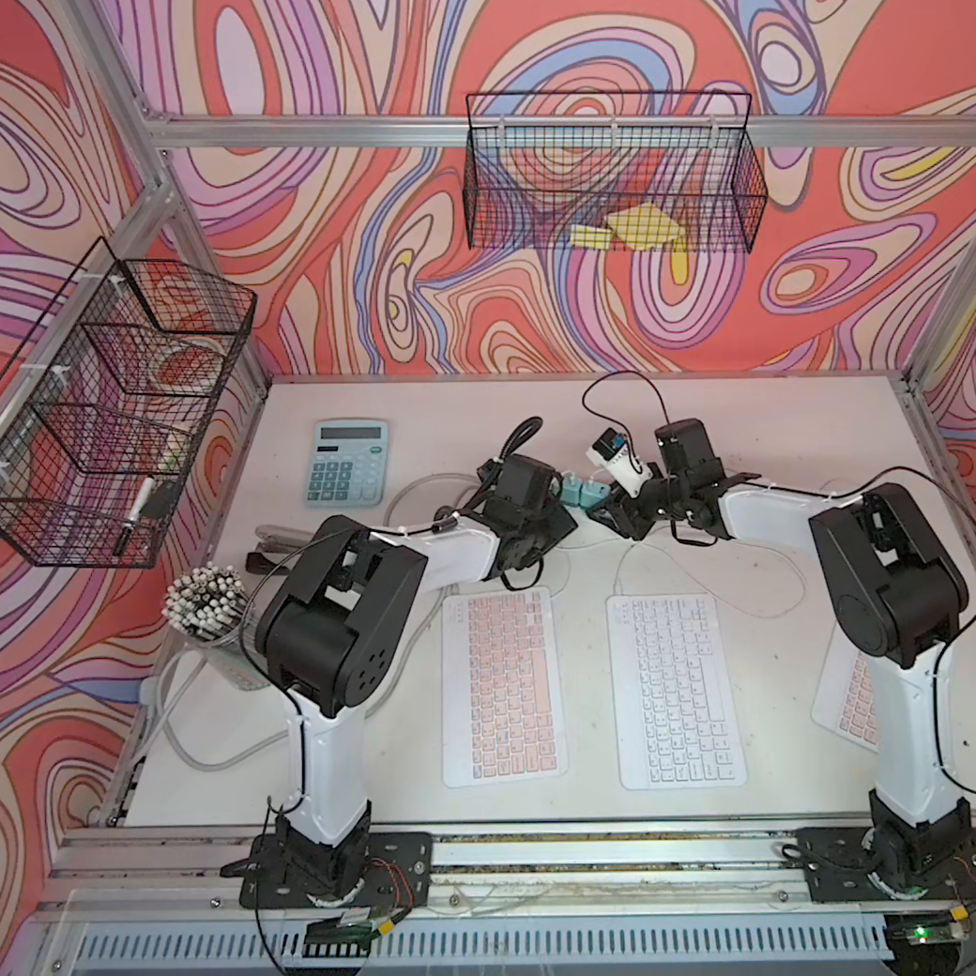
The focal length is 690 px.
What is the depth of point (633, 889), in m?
0.742
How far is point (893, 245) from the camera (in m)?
1.074
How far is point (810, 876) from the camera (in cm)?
74.0
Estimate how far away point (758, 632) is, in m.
0.927
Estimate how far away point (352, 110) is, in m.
0.912
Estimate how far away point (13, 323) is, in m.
0.706
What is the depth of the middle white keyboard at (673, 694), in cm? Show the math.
Edges: (614, 699), (732, 688)
Real size ≈ 15.3 cm
Apparent size = √((732 − 614)² + (699 − 688)²) = 119 px
Distance = focal length × real size ÷ apparent size = 690 × 15.3 ÷ 119 = 88.7 cm
